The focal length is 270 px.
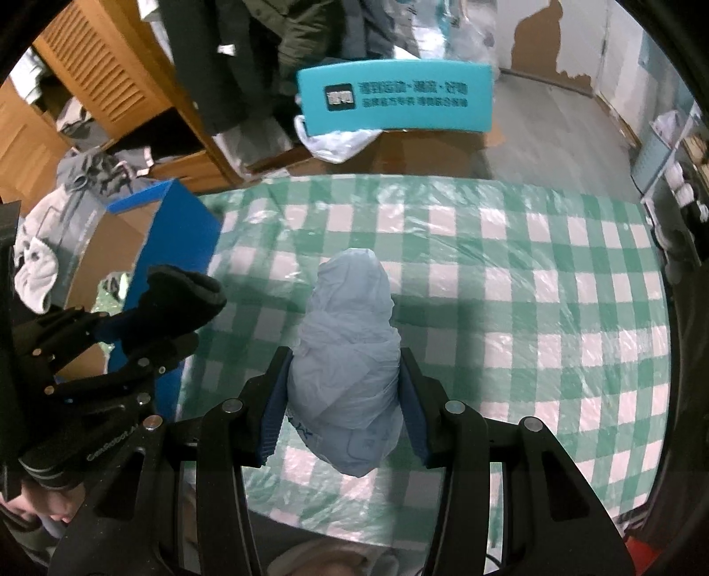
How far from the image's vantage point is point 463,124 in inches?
15.36

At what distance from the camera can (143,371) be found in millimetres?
108

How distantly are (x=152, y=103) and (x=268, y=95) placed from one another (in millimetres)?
423

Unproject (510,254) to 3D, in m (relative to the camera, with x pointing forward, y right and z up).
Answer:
(0.255, 0.181, 0.035)

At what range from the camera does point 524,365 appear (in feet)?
0.712

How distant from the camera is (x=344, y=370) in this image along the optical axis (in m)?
0.094

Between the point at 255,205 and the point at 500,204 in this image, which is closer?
the point at 500,204

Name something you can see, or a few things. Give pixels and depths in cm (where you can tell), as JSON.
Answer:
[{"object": "wooden louvred cabinet", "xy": [102, 75]}, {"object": "pale blue knotted plastic bag", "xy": [349, 349], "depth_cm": 9.7}]

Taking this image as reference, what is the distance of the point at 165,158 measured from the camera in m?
0.845

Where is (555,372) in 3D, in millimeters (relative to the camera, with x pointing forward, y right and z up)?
(203, 213, -86)

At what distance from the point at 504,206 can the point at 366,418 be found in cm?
28.2

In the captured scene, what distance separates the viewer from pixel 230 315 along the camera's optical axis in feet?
0.945

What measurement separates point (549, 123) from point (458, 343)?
1.189 m

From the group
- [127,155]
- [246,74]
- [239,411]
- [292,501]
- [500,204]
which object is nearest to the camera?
[239,411]

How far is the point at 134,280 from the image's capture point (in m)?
0.216

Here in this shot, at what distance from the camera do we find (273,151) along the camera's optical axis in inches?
30.71

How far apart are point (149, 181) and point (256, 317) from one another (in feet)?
3.199

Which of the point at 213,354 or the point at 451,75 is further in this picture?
the point at 451,75
